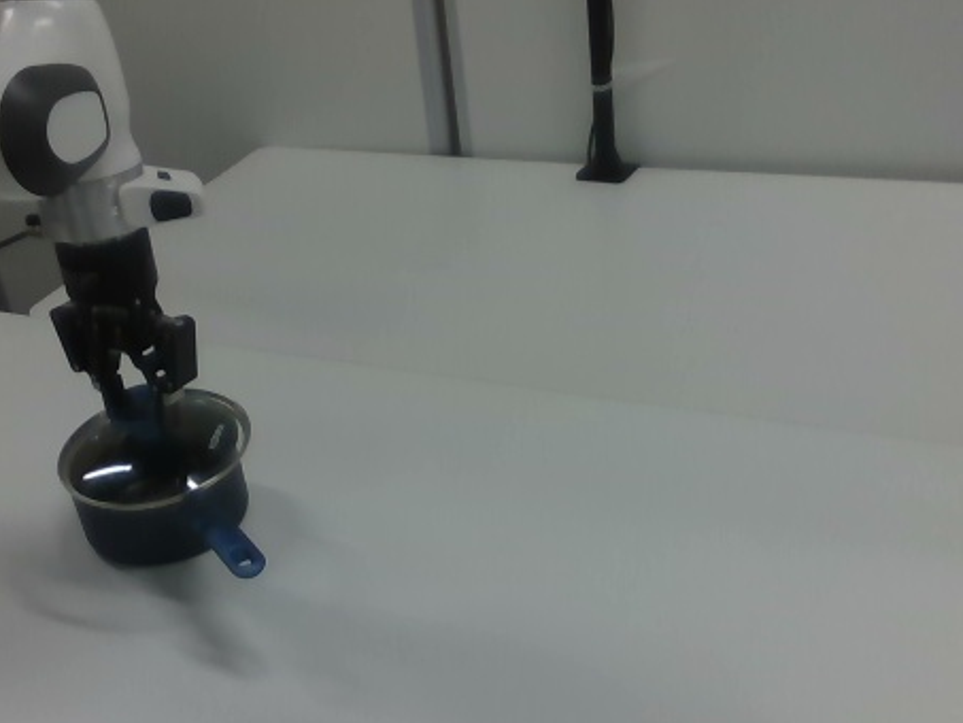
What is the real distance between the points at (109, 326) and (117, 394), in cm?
8.0
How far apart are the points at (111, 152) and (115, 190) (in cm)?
2.9
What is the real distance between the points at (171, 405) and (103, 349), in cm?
7.9
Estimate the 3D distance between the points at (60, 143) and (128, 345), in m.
0.211
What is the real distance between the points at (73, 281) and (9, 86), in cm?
19.5
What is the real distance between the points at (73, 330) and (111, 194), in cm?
16.1
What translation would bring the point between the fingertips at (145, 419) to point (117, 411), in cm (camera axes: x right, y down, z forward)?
-2.7, -0.8, 1.1
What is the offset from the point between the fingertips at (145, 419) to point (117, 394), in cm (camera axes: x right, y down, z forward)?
-2.6, -2.3, 0.7
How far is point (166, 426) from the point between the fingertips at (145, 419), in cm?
3.6
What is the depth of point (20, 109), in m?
0.876
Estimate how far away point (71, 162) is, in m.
0.911
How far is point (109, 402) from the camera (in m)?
1.127
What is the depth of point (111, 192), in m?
0.995
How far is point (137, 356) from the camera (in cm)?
106.7
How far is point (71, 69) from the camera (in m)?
0.929
